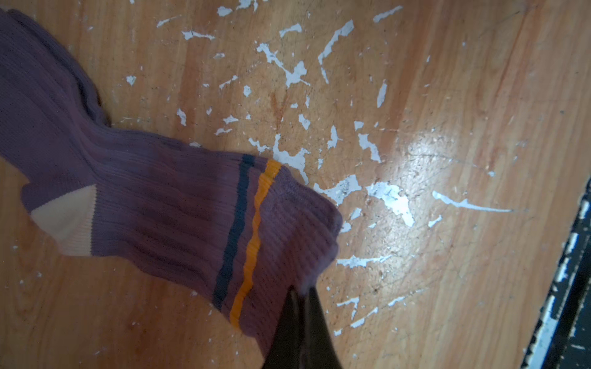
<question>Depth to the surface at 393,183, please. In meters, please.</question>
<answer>0.139 m</answer>
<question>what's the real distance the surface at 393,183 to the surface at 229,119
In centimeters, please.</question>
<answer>11.9 cm</answer>
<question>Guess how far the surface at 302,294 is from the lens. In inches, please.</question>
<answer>3.4 in</answer>
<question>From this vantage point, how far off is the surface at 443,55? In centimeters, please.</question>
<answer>13.1 cm</answer>
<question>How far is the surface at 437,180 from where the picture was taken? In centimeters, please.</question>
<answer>13.7 cm</answer>
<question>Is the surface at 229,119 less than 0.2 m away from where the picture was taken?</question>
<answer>yes</answer>
